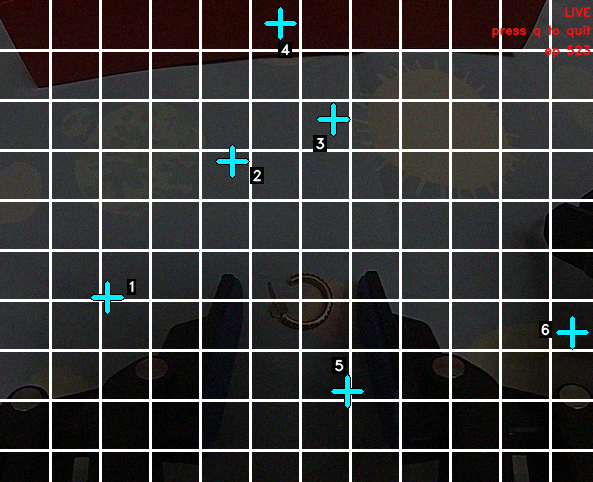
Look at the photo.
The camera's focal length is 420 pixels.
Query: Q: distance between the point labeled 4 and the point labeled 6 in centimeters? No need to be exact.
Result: 16 centimeters
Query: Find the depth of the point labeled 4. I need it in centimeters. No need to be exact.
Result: 15 centimeters
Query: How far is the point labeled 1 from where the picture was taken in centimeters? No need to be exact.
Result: 13 centimeters
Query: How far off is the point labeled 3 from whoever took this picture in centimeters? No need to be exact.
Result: 16 centimeters
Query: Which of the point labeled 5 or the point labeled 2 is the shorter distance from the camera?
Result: the point labeled 5
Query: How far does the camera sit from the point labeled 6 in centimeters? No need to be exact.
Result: 13 centimeters
